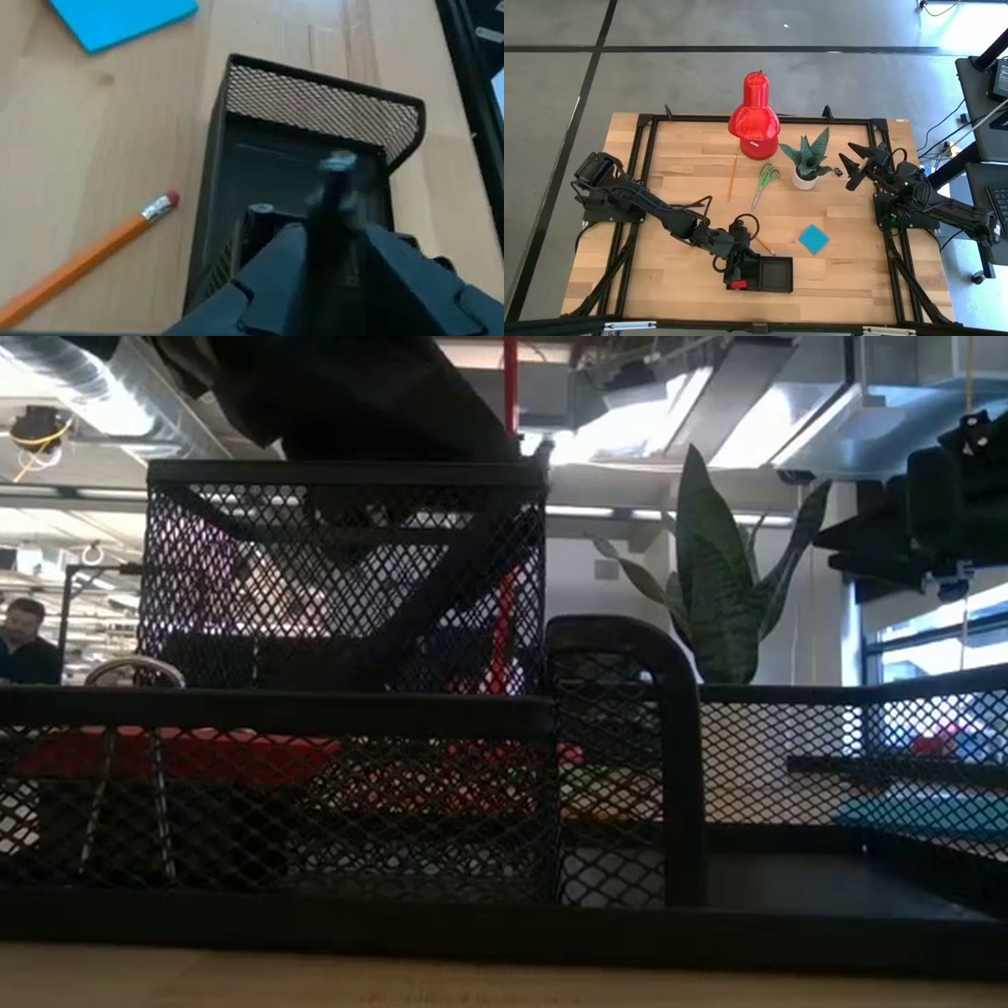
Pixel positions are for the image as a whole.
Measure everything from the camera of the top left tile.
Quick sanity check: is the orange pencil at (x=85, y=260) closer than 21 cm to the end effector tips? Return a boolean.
True
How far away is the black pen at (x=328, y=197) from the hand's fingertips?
Roughly 15 mm.
